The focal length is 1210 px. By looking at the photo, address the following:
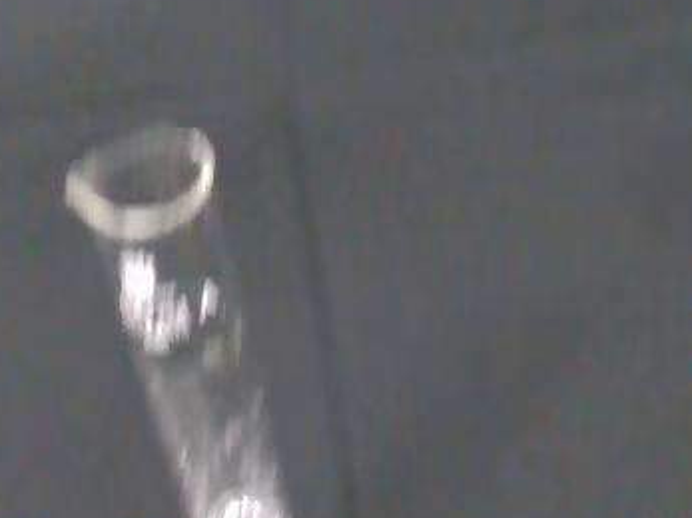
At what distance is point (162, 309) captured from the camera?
0.858 ft

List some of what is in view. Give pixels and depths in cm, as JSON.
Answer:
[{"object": "cylinder", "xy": [190, 403], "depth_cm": 28.4}]

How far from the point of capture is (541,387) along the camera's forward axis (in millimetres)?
456

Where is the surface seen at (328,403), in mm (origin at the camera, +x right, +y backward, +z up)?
(-7, -459, -54)

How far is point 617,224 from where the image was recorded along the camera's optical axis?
50.9cm

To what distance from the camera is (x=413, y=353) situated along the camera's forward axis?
472mm

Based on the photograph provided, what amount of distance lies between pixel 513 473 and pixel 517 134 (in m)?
0.180

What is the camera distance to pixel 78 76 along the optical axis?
0.613m

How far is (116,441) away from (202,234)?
22.1 centimetres

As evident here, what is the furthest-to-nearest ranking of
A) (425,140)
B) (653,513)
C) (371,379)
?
(425,140)
(371,379)
(653,513)

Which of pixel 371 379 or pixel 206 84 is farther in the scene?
pixel 206 84

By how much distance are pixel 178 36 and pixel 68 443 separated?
0.254 meters

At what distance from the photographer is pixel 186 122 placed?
580 mm

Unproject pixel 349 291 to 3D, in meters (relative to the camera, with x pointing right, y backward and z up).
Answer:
(0.002, -0.496, -0.013)

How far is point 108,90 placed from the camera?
0.603 m

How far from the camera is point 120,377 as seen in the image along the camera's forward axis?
476mm

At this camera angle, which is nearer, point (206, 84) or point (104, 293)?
point (104, 293)
